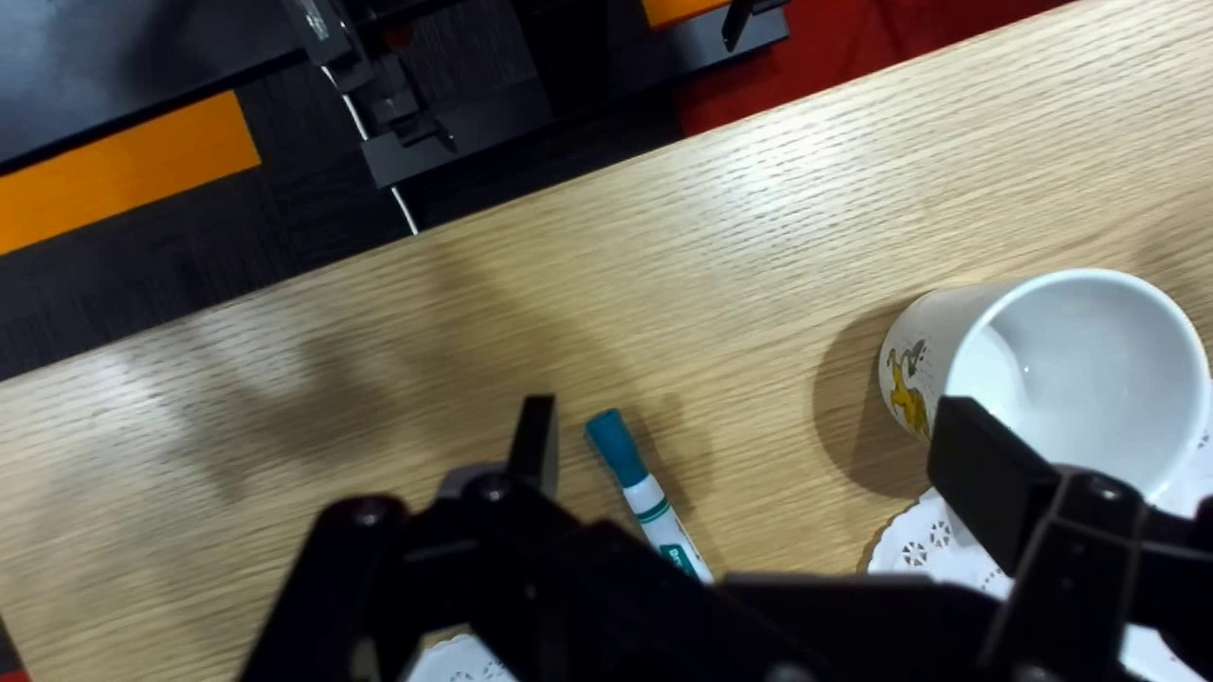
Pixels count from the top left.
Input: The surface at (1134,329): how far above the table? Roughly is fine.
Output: 74 mm
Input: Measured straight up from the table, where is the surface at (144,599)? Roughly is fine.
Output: 0 mm
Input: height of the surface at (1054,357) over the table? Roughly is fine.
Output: 30 mm
